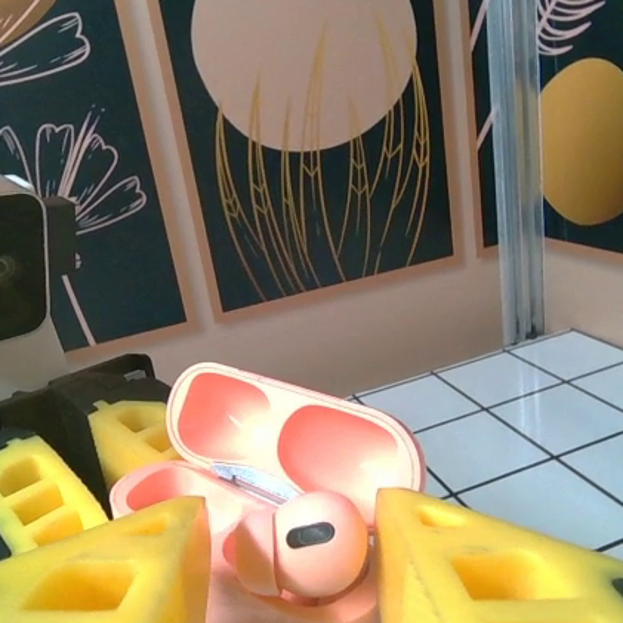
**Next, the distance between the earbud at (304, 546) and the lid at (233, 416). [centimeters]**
4.1 centimeters.

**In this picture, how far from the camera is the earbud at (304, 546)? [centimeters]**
8.7 centimeters.

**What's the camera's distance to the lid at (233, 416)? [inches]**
4.9 inches.

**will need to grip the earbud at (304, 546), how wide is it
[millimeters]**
15 millimeters.

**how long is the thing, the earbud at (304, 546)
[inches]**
0.9 inches.

